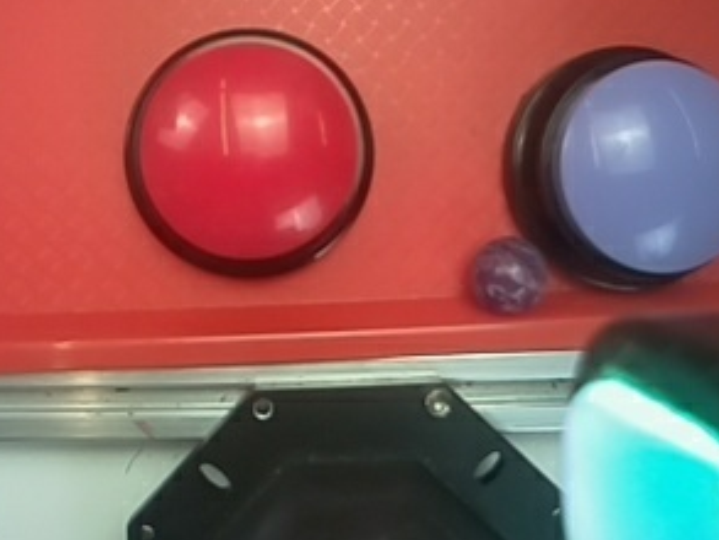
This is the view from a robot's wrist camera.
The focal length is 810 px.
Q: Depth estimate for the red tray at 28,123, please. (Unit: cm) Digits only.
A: 28.1
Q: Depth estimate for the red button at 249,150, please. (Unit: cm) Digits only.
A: 26.1
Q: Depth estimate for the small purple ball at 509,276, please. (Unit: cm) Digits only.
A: 29.5
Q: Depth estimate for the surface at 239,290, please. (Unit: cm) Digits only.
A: 29.6
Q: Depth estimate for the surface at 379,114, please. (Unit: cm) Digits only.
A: 29.6
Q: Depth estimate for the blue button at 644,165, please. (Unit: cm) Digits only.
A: 27.5
